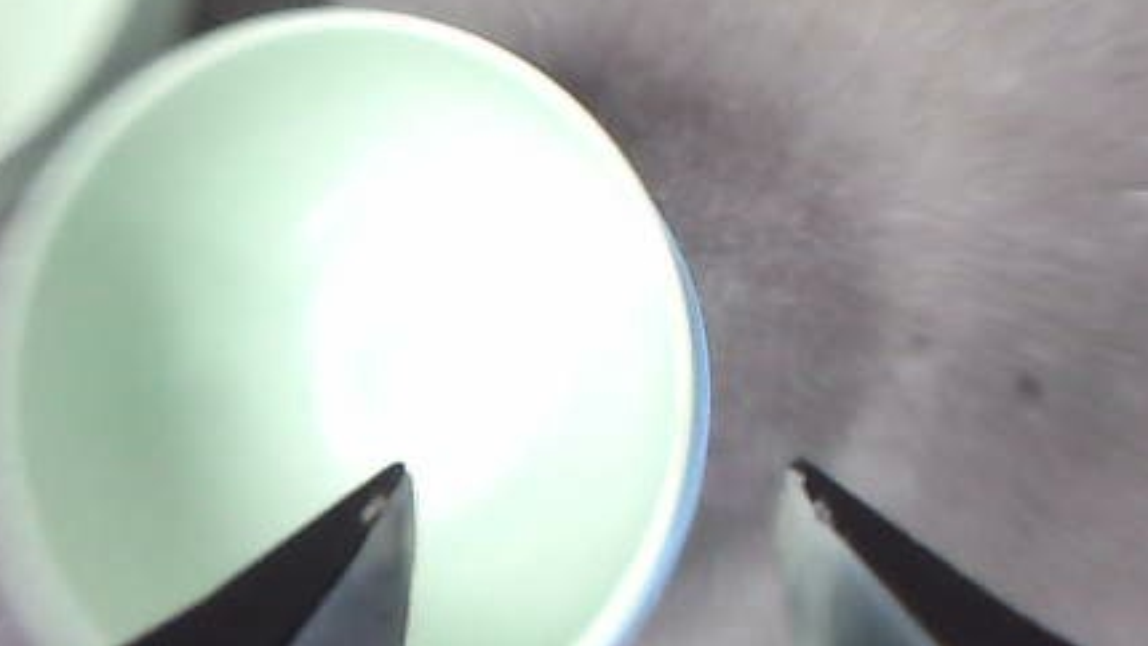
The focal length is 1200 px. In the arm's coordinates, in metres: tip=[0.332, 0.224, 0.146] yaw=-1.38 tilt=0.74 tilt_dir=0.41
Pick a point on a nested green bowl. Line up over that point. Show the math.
Nested green bowl: at (327, 348)
Spot straight below the gripper: (713, 589)
Offset right in the picture ≈ -0.084 m
Offset up in the picture ≈ 0.051 m
Picture right, in the arm's axes = (cos(yaw), sin(yaw)) = (cos(-1.38), sin(-1.38)) = (0.190, -0.982)
Picture up, in the arm's axes = (-sin(yaw), cos(yaw)) = (0.982, 0.190)
Move = offset right × picture right + offset up × picture up = -0.084 × (0.190, -0.982) + 0.051 × (0.982, 0.190) = (0.034, 0.092) m
Target = tip + move = (0.332, 0.224) + (0.034, 0.092) = (0.366, 0.316) m
Distance to move = √(0.034² + 0.092²) = 0.098 m
Already lined up (within 0.02 m)? 0.098 ≥ 0.02, so no
